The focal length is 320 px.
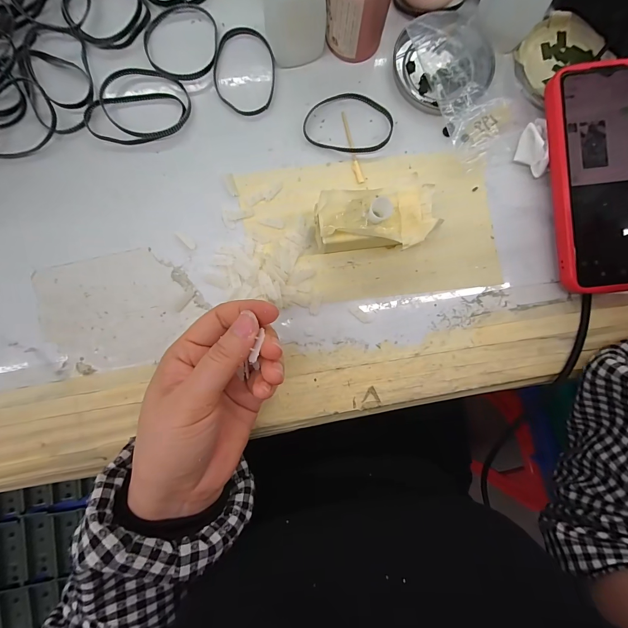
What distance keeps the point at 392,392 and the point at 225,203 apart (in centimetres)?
19.6

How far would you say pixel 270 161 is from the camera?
0.25 metres

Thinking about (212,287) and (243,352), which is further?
(212,287)

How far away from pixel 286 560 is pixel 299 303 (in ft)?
1.05

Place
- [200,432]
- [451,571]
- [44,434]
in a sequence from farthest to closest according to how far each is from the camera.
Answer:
[451,571]
[44,434]
[200,432]

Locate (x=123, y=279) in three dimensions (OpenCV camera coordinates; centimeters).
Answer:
(-14.5, -2.7, 24.7)

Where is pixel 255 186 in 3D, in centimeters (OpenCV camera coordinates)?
(-4.5, -10.0, 24.9)

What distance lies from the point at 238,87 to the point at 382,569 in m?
0.52

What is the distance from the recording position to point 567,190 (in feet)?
0.76

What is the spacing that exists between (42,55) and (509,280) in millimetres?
405

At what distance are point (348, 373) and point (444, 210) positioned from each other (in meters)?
0.15

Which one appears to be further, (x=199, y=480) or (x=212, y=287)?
(x=212, y=287)

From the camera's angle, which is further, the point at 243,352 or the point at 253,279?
the point at 253,279

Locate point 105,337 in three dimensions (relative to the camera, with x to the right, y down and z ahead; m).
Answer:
(-0.157, 0.017, 0.245)

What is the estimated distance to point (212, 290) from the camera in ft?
0.81

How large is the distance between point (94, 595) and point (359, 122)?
35.4 cm

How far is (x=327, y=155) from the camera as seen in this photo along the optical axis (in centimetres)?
25.2

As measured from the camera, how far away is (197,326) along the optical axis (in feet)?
0.67

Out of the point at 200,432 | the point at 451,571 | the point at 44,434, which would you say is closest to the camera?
the point at 200,432

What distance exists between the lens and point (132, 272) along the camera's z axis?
0.25 metres

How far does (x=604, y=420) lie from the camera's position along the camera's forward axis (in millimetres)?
257

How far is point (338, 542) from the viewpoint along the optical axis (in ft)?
1.32

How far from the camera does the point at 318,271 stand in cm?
24.9
